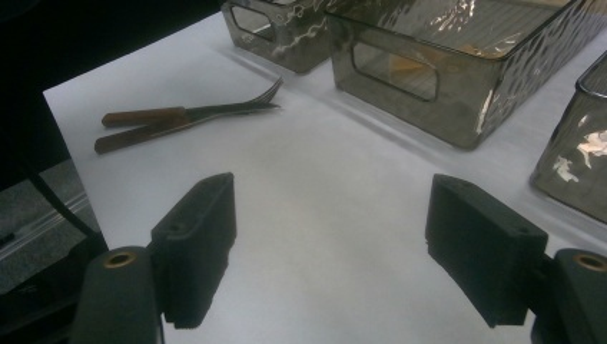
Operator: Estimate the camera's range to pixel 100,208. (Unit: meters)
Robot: 0.264 meters
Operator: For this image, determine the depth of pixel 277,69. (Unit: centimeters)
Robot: 36.4 centimeters
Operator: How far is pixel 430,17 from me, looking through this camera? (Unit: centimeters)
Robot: 36.6 centimeters
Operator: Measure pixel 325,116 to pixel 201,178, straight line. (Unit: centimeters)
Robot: 12.5 centimeters
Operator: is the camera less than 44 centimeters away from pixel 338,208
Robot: yes
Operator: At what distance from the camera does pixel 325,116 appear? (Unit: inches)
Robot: 11.5 inches
